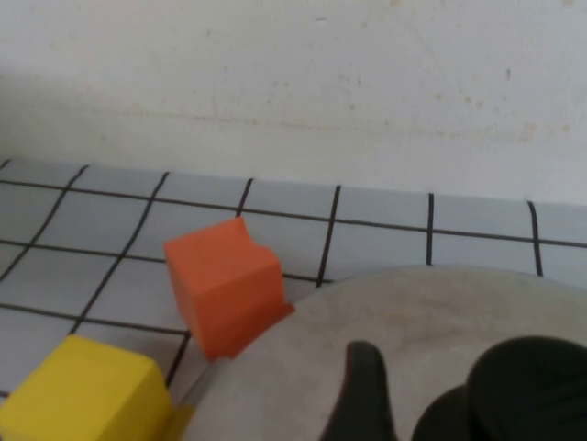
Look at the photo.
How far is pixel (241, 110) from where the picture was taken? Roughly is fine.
31 centimeters
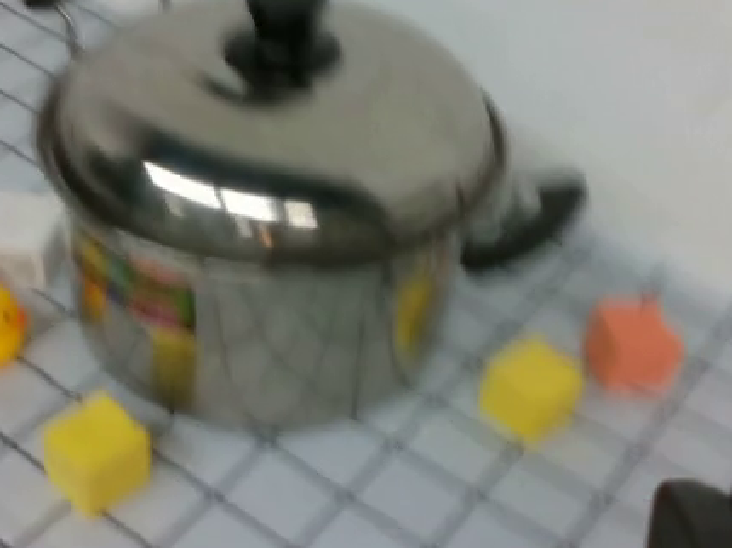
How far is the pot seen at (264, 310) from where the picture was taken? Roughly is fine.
43 centimeters
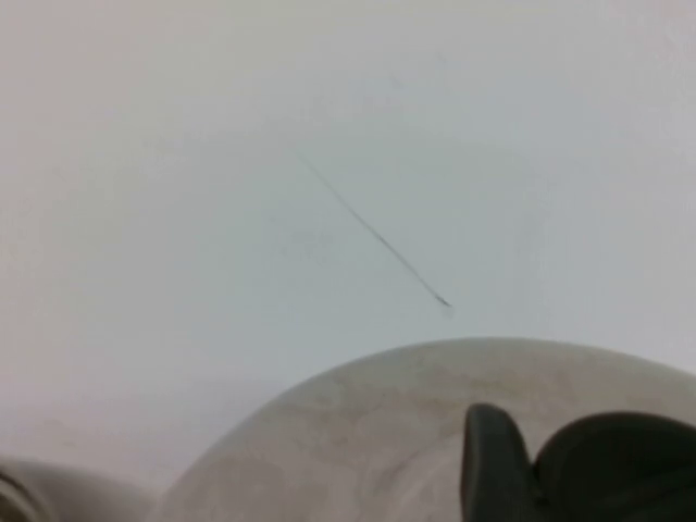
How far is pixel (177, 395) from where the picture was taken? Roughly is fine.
42 centimeters
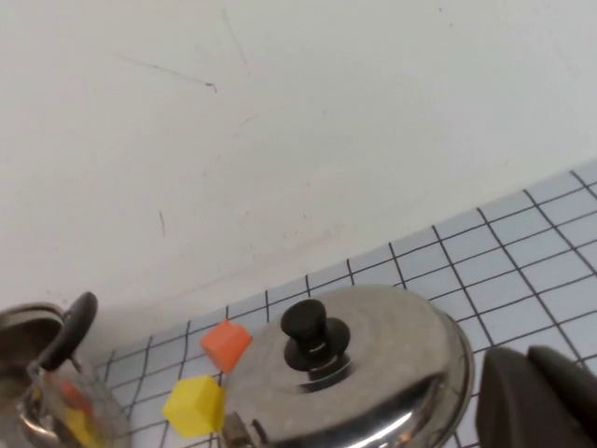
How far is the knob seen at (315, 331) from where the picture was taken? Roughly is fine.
42 centimeters
